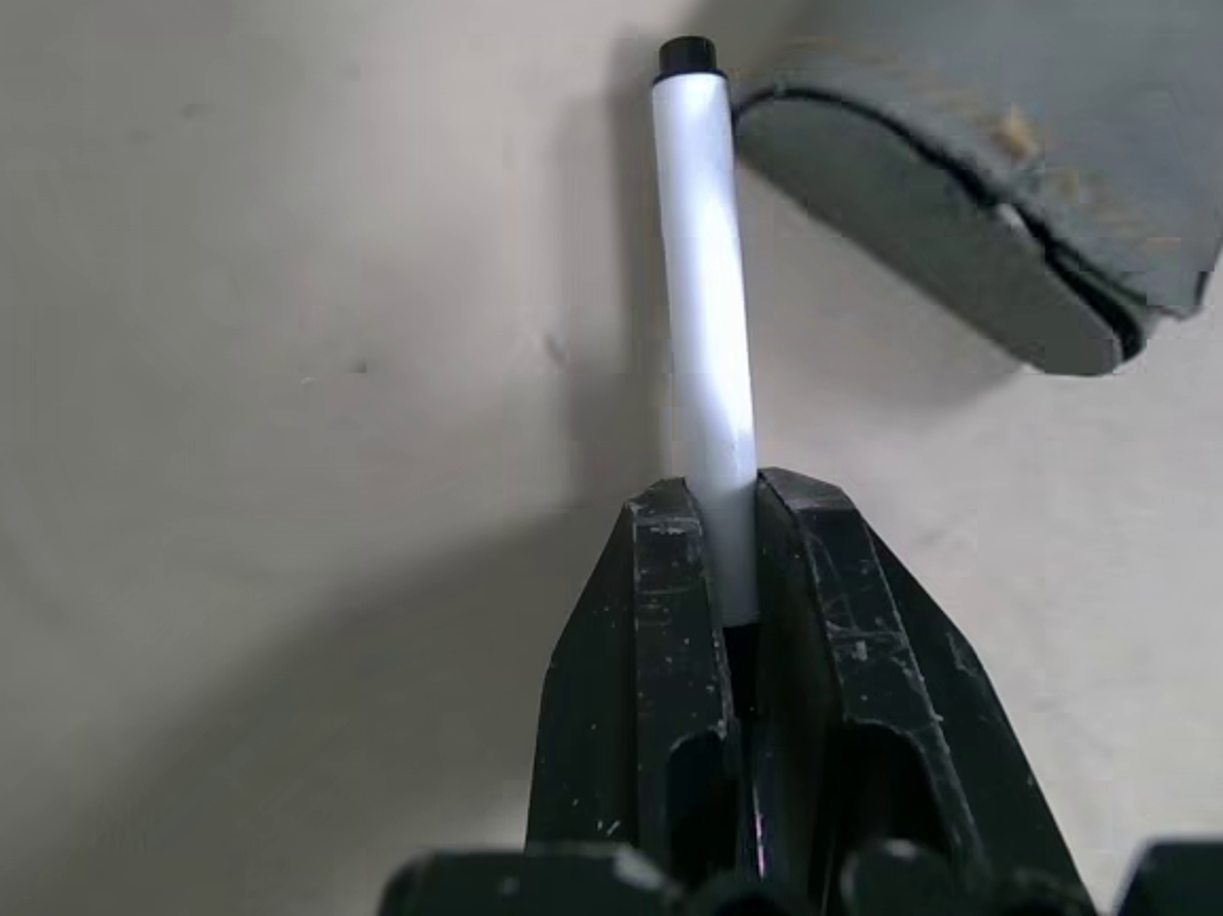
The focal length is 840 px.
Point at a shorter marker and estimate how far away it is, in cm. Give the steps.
Pixel: (702, 323)
Edge pixels: (688, 69), (730, 627)
Size in the image = √((730 - 688)² + (627 - 69)²) = 560 px
Actual size ≈ 6.4 cm
Depth = focal length × actual size / size in the image = 840 × 6.4 / 560 = 9.6 cm
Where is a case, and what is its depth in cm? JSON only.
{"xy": [1018, 130], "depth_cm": 9.0}
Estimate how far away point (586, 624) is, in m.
0.071
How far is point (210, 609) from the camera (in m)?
0.103
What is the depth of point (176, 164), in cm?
10.4
